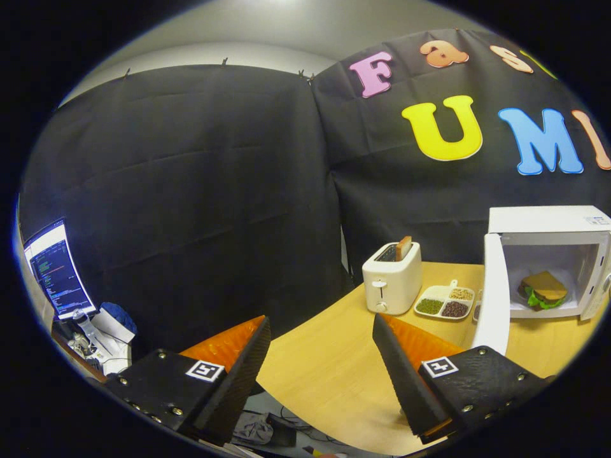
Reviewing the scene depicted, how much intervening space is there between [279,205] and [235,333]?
77.2 cm

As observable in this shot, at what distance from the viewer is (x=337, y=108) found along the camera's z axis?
941 mm

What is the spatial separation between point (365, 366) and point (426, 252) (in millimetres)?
632

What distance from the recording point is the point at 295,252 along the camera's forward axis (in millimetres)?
897

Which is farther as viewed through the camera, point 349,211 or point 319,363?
point 349,211

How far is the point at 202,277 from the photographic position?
2.210 feet

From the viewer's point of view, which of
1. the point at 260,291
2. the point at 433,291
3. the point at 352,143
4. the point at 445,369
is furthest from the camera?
the point at 352,143

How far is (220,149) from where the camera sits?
715 mm

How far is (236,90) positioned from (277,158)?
466mm

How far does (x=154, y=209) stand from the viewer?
22.96 inches

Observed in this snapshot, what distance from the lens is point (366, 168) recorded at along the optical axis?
2.989ft

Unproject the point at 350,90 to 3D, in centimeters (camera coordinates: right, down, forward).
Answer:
(21.7, -85.2, 85.5)

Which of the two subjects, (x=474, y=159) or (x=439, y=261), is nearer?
(x=474, y=159)

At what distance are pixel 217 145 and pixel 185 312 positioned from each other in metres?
0.73

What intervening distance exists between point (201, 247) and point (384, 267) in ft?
1.97

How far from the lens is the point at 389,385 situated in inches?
9.64

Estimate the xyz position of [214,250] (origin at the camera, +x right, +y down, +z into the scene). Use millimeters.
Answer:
(-333, 85, 705)

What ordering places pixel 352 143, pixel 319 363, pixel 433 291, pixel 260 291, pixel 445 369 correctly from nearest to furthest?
pixel 445 369
pixel 319 363
pixel 433 291
pixel 260 291
pixel 352 143

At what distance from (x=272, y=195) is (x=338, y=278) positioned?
0.58 m

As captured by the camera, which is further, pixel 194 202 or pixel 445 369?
pixel 194 202

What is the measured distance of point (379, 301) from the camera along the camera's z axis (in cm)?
48.1

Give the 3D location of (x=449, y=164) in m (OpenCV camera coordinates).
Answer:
(0.542, -0.294, 0.626)

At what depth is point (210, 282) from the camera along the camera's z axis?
2.263ft
